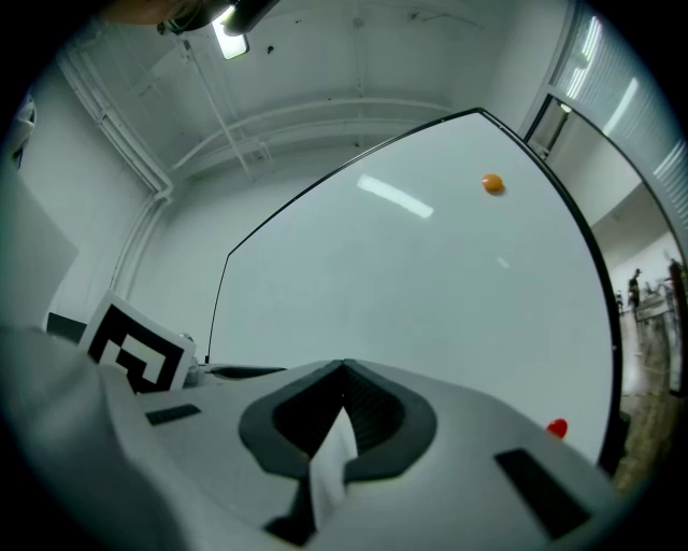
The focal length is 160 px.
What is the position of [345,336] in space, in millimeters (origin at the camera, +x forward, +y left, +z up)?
(234, 0, -90)

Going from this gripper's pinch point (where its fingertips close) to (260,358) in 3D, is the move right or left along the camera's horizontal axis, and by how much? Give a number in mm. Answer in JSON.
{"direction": "left", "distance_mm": 199}

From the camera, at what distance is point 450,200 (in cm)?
20.1

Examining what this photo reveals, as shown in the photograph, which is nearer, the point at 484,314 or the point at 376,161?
the point at 484,314

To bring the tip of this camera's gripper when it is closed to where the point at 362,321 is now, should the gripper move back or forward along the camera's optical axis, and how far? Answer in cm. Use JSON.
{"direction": "forward", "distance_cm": 12.0}

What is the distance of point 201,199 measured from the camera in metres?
1.63

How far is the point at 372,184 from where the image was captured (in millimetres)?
307

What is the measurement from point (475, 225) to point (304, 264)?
0.32 m

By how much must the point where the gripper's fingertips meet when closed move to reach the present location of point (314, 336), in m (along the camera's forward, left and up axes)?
(0.162, 0.047, -0.050)

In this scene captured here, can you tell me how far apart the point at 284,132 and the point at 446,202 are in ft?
6.82

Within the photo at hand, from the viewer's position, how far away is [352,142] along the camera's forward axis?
6.031 ft

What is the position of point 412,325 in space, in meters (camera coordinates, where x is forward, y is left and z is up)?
(0.186, -0.081, -0.060)

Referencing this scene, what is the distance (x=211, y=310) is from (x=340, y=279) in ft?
4.75

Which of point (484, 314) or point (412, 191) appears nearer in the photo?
point (484, 314)

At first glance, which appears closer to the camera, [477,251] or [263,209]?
[477,251]

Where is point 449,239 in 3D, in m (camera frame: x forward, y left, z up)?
(0.189, -0.137, 0.048)

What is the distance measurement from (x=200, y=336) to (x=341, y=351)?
1.53 metres

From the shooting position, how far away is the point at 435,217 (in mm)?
209

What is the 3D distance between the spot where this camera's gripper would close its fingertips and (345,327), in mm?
135

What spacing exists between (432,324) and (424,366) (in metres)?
0.05

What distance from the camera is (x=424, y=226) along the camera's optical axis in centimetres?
21.6

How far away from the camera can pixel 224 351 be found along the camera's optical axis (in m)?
0.50

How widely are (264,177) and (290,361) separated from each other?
2.10 meters

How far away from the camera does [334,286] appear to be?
0.910 ft

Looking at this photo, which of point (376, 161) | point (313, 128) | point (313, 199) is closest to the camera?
point (376, 161)

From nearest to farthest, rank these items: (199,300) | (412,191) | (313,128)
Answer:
(412,191) < (199,300) < (313,128)

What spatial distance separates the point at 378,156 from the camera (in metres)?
0.33
